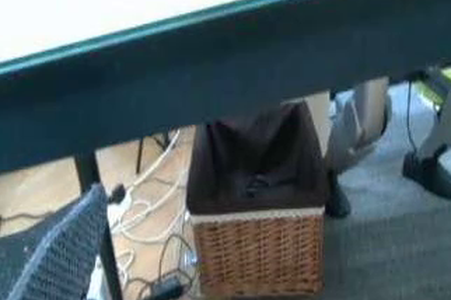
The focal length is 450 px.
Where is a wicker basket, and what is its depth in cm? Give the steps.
Position in the image: (265, 254)
Endpoints: (199, 256), (322, 251)
Size in pixels = sqrt((322 - 199)^2 + (256 - 251)^2) = 123 px
Actual size: about 28.3 cm
Depth = focal length * actual size / size in pixels = 450 * 28.3 / 123 = 103.5 cm
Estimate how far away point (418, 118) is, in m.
1.641
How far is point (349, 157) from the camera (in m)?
1.157
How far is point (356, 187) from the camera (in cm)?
138.7
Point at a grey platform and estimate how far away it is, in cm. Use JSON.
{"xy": [418, 268], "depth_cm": 109.0}
